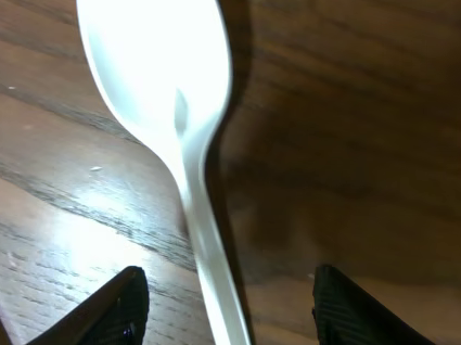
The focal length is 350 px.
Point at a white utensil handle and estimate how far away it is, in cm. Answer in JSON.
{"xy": [221, 301], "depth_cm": 11.9}
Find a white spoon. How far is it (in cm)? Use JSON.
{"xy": [149, 13], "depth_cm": 9.6}
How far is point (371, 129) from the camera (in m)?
0.10
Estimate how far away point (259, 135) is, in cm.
10.6
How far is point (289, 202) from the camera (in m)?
0.11
